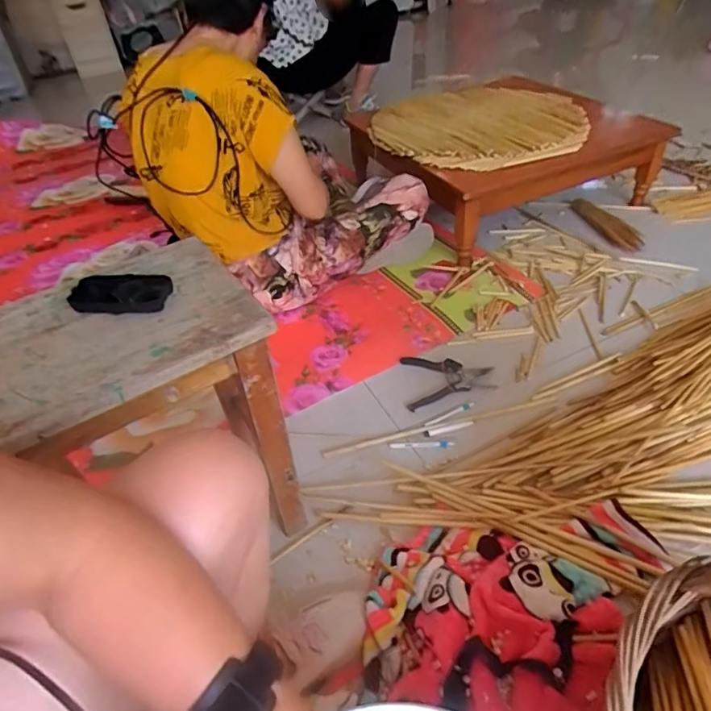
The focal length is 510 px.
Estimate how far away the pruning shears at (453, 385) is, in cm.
107.5
